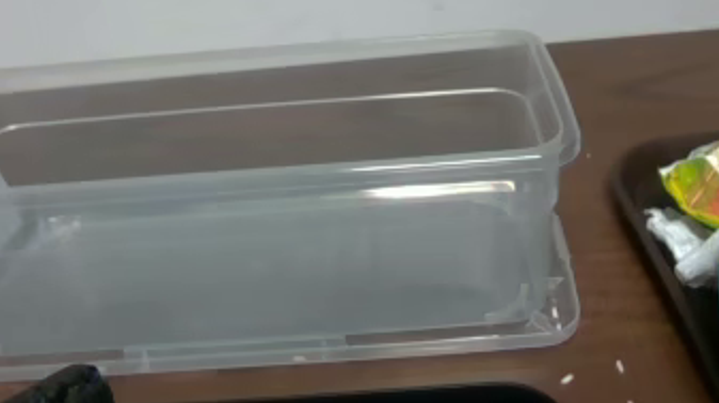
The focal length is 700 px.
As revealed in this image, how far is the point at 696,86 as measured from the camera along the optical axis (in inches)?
19.63

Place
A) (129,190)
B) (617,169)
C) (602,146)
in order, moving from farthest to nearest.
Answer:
1. (602,146)
2. (617,169)
3. (129,190)

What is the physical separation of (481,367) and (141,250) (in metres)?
0.156

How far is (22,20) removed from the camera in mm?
603

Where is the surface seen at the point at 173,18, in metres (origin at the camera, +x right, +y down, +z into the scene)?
(-0.156, -0.157, 0.597)

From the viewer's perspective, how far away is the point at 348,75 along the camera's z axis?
1.229 ft

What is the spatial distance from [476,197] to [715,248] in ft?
0.409

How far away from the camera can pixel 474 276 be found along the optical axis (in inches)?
12.19

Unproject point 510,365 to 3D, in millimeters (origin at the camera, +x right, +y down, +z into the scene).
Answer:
(68, 73, 309)

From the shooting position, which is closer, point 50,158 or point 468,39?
point 468,39

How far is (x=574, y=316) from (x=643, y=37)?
1.194 ft

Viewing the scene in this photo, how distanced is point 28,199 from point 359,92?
170 mm

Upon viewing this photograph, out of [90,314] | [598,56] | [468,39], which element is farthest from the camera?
[598,56]

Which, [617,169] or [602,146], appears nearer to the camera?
[617,169]

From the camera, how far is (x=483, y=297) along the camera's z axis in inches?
12.57

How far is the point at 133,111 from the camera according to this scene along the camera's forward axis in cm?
39.7

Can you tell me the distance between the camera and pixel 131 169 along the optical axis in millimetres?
413

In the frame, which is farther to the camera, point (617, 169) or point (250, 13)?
point (250, 13)

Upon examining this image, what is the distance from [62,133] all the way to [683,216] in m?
0.342

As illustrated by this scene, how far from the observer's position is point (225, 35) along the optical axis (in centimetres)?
60.5

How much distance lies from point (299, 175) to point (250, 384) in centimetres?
10.8

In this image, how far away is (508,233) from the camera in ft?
0.955

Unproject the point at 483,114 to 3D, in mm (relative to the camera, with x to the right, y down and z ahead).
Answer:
(68, -48, 373)
